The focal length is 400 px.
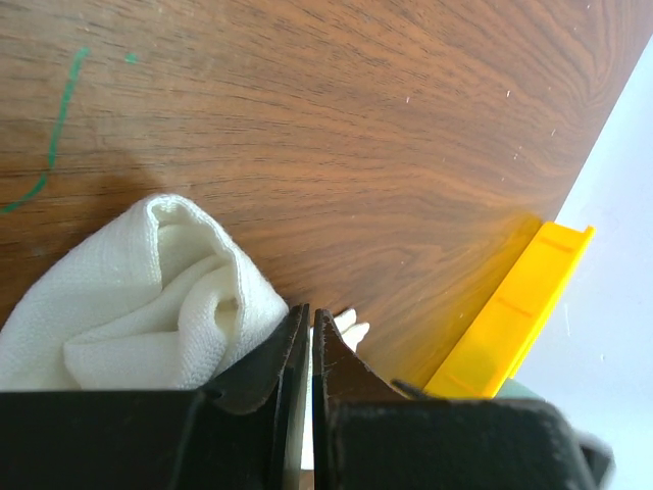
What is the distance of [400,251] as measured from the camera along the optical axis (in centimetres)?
20.9

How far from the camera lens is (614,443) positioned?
0.708 metres

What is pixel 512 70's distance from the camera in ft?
0.712

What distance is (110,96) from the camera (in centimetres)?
7.2

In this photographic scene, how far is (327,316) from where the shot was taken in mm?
129

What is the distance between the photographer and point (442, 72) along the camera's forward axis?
0.525 ft

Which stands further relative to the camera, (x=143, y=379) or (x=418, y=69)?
(x=418, y=69)

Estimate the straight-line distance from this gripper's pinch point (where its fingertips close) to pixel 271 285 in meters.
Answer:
0.021

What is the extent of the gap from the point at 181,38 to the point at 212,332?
2.37 inches

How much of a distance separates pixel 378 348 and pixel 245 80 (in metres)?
0.199

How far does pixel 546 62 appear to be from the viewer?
0.256 meters

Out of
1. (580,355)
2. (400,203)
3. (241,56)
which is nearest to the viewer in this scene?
(241,56)

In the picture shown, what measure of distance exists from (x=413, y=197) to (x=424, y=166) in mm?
15

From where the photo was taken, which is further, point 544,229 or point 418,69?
point 544,229

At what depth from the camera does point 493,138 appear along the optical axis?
0.793 feet

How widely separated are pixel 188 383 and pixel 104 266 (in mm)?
29

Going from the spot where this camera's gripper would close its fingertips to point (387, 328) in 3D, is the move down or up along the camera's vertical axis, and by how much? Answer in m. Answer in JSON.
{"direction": "down", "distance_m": 0.026}

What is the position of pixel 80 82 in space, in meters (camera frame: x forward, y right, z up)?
(0.068, -0.044, 0.029)

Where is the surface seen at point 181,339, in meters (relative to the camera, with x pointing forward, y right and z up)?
(0.085, -0.033, -0.019)

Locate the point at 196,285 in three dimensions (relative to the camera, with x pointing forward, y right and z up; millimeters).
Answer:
(91, -32, -9)

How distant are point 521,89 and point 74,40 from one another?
246 mm

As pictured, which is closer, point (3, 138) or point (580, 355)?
point (3, 138)

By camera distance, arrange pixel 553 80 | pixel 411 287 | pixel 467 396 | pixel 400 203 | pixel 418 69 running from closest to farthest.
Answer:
pixel 418 69 → pixel 400 203 → pixel 411 287 → pixel 553 80 → pixel 467 396

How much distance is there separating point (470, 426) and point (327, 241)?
0.121 metres

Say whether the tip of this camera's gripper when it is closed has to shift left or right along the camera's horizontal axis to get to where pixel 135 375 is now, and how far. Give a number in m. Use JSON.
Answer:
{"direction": "left", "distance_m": 0.033}

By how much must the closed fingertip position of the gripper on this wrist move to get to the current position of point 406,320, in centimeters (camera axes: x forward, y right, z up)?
(12.4, 5.8, -2.5)

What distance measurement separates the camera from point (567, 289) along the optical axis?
71.7cm
